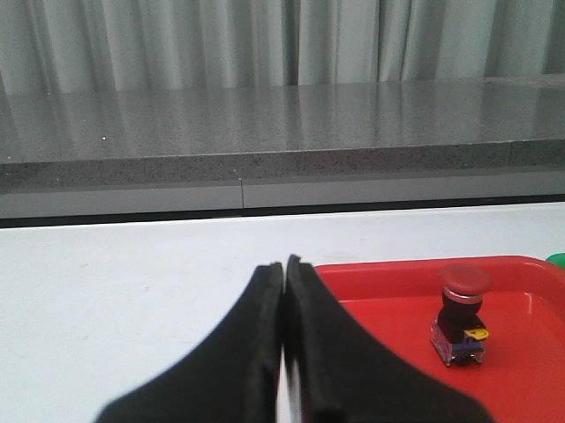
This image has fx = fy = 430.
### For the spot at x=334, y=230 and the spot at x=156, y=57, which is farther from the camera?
The spot at x=156, y=57 is farther.

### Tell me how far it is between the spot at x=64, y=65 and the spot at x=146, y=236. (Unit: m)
The distance is about 0.773 m.

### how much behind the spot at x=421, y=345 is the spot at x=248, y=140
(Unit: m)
About 0.291 m further away.

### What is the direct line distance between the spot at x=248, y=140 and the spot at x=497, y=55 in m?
Best guess: 0.936 m.

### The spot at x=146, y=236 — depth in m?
Approximately 0.594 m.

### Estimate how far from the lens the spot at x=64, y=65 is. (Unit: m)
Roughly 1.140 m from the viewpoint.

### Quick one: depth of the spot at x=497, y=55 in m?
Maybe 1.250 m.

